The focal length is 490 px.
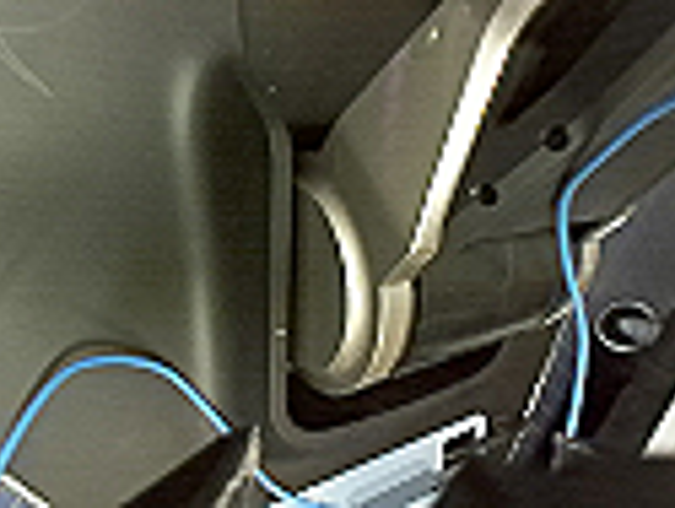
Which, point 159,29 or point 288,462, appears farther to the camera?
point 288,462

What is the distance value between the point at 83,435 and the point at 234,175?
0.487 ft

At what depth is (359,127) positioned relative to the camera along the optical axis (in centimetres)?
22.2

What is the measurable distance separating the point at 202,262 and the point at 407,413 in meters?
0.173

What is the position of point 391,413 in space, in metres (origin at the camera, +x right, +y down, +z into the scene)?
(0.035, 0.104, 0.316)

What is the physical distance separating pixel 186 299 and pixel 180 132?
0.086 m

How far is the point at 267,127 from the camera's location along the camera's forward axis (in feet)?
0.740

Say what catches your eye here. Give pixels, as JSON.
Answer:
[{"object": "blue cable", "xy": [569, 272]}]

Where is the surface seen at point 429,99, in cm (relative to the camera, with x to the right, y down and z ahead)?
(3.6, -6.1, 19.4)

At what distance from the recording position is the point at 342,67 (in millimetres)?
320

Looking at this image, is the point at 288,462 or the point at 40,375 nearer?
the point at 40,375

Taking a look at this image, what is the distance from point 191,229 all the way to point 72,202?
5.7 cm

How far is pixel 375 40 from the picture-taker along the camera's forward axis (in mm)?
333

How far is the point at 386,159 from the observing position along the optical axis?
20.8 cm

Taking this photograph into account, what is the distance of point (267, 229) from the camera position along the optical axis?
0.235 m

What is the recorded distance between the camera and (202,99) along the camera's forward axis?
0.788ft

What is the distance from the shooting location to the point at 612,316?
1212mm
